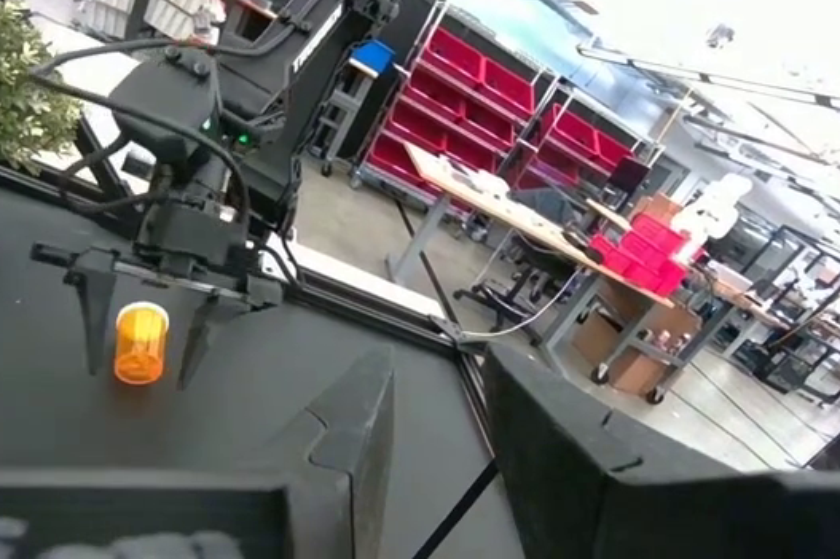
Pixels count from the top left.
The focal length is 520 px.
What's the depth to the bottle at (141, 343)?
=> 44.1 cm
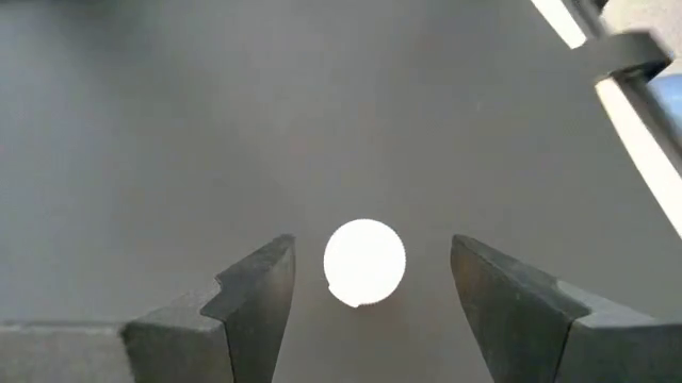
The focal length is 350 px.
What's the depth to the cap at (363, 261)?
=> 11.5 cm
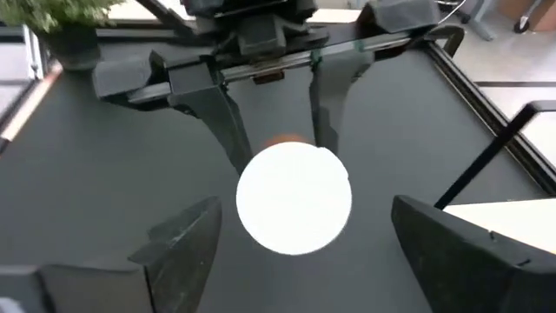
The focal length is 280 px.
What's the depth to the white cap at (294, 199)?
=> 10.4 cm
